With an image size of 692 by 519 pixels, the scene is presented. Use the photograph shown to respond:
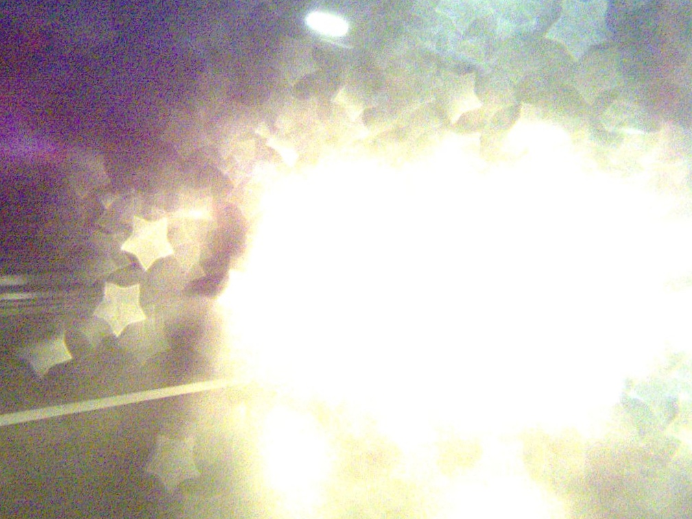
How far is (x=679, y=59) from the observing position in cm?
711

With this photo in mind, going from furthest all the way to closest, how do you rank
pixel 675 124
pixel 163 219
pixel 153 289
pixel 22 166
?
pixel 163 219, pixel 22 166, pixel 153 289, pixel 675 124

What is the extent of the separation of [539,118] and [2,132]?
9924 mm

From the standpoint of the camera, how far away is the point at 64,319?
29.2ft

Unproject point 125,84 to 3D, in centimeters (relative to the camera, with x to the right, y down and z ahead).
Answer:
(-426, -324, 1262)

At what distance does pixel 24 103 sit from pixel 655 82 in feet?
37.2

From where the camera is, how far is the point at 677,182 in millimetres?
7143

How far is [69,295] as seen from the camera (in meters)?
8.90

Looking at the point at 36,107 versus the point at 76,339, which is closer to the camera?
the point at 76,339

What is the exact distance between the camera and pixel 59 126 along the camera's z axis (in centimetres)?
1334

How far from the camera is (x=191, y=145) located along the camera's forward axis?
16.4 metres

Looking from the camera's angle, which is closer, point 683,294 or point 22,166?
point 683,294

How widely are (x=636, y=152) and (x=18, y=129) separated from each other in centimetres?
1021

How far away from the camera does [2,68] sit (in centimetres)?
1269

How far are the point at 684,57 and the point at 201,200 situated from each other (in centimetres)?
1179

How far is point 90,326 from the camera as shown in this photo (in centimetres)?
899

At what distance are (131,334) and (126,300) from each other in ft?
1.90

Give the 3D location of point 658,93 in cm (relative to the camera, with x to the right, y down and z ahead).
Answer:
(296, -154, 679)

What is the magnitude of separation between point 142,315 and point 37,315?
1682 mm

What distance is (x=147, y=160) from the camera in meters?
13.2

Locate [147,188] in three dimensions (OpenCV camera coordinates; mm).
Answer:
(-4214, -1427, 13934)

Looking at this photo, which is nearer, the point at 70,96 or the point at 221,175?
the point at 70,96

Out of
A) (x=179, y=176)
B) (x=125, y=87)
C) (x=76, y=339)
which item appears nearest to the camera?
(x=76, y=339)
